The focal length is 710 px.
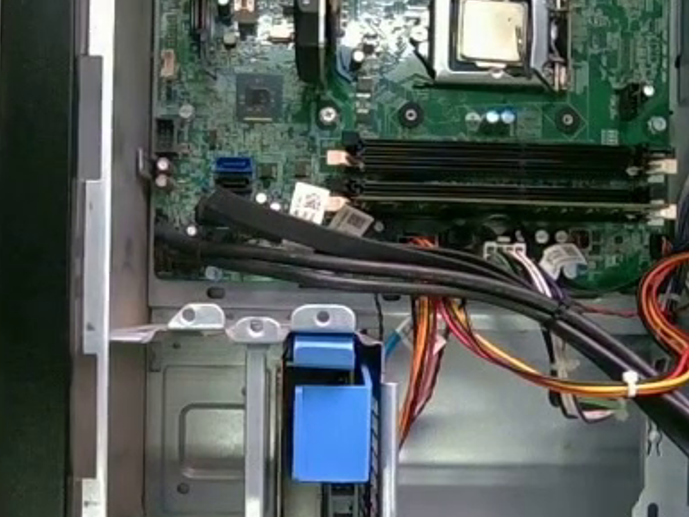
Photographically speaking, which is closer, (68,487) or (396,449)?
(68,487)

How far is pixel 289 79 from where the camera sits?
0.336 meters

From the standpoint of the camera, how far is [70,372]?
0.171 meters

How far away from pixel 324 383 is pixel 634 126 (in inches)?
9.12

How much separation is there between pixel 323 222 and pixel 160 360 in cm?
12.3

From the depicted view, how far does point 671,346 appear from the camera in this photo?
0.286 meters

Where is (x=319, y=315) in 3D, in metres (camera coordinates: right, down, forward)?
(-0.007, 0.016, 0.192)

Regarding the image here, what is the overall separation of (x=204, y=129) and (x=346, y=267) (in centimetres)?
11.6

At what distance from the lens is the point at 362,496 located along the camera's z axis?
194 millimetres

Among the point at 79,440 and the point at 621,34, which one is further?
the point at 621,34

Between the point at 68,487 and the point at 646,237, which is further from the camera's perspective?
the point at 646,237

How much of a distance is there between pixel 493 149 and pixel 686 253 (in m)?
0.096

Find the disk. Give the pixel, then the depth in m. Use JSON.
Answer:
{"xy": [330, 423], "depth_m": 0.188}

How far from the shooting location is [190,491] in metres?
0.333

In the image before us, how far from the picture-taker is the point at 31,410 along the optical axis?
16.8 centimetres

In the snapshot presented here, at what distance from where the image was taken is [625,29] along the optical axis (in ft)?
1.141

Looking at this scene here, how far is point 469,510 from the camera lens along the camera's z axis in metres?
0.341

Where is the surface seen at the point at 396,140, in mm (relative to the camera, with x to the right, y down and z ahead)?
(24, -54, 330)
